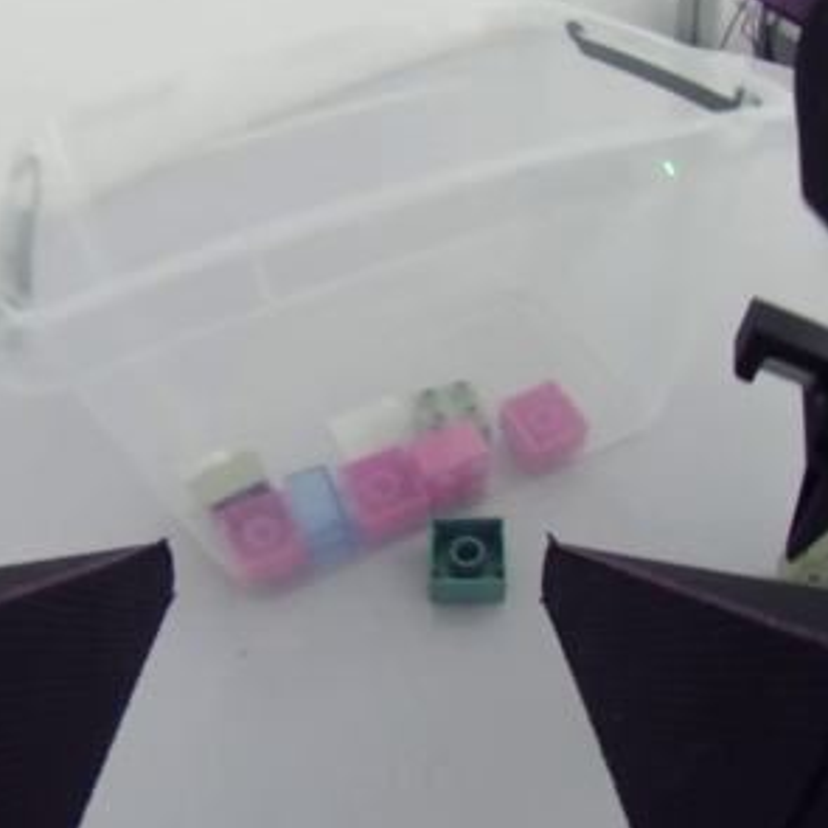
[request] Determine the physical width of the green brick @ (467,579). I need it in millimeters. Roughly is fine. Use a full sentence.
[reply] To fit around the green brick @ (467,579), the fingers should spread 31mm.
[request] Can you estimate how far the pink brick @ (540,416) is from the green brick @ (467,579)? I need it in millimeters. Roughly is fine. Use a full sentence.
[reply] The green brick @ (467,579) and the pink brick @ (540,416) are 76mm apart.
